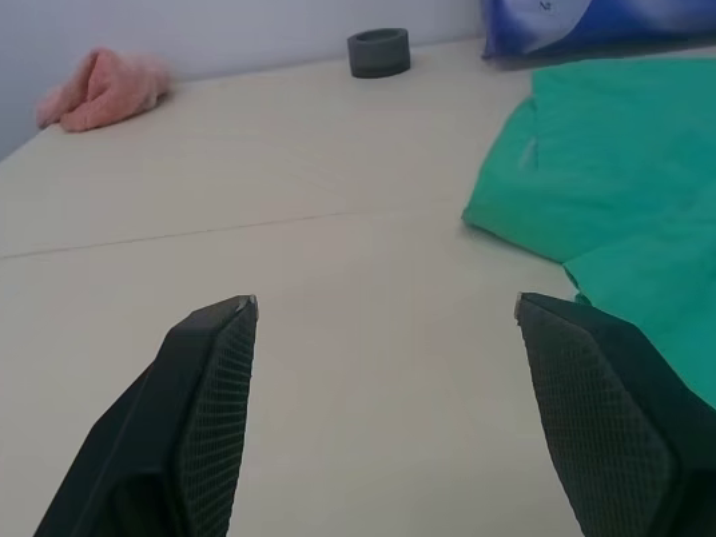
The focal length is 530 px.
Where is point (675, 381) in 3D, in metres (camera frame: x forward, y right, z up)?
(0.068, 0.040, -0.014)

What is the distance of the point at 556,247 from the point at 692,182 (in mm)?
82

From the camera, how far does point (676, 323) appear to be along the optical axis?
0.648 ft

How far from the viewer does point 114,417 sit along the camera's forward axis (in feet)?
0.22

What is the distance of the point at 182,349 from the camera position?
0.07 m

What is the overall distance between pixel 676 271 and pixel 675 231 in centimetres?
2.7

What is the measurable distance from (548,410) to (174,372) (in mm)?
61

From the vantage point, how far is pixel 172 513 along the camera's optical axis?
2.39 inches

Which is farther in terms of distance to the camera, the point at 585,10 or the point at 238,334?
the point at 585,10

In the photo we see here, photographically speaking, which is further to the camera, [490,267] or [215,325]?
[490,267]

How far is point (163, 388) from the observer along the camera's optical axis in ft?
0.22

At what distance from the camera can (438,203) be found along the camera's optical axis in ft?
1.01

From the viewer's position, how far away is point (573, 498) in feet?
0.26

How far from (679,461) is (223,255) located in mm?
267

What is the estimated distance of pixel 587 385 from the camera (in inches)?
2.97

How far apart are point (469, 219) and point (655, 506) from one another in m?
0.22

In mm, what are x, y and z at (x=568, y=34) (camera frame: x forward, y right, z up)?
(481, 192, 214)

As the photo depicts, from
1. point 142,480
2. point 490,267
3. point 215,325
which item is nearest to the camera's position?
point 142,480

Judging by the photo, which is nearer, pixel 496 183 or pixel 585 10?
pixel 496 183

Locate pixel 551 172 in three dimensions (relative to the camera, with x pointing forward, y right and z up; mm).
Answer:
(277, 101, 50)

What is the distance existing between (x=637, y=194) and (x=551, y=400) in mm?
207

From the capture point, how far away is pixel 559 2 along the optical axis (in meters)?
0.47

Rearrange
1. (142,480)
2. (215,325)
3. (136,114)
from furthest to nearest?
(136,114), (215,325), (142,480)
